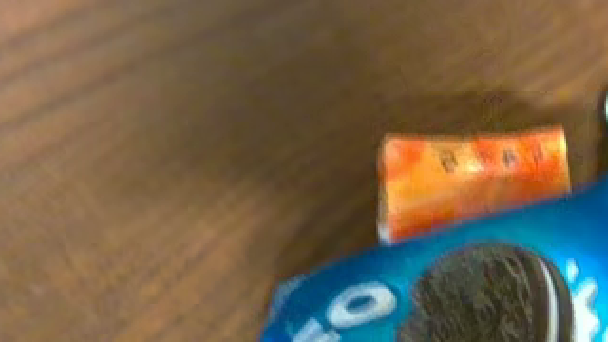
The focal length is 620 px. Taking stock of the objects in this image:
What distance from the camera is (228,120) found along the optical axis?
211 mm

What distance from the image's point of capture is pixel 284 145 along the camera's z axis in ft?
0.684

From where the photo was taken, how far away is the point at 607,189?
6.23 inches

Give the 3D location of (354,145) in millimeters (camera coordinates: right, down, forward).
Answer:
(17, -8, 207)

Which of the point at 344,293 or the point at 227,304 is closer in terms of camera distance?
the point at 344,293

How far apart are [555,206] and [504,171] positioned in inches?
0.97

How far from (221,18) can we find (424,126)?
0.080m

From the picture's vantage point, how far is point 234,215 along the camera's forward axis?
204 mm

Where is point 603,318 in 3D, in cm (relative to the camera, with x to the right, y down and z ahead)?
(6.9, 3.4, 14.0)

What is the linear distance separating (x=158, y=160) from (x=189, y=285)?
44 millimetres

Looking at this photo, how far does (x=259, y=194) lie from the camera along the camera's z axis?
0.205 m

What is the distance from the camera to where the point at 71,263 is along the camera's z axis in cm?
20.4

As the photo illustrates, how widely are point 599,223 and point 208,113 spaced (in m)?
0.127

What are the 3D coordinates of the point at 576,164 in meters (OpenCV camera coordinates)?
(0.089, -0.002, 0.202)

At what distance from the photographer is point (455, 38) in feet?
0.699

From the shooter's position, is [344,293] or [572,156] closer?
[344,293]

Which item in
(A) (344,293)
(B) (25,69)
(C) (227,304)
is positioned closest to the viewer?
(A) (344,293)

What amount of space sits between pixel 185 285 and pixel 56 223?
0.050 metres

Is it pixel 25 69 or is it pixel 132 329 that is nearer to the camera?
pixel 132 329

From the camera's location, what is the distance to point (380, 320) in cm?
14.5

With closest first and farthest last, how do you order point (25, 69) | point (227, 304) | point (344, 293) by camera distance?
point (344, 293)
point (227, 304)
point (25, 69)

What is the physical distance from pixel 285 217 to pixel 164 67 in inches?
2.67

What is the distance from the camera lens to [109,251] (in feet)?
0.670
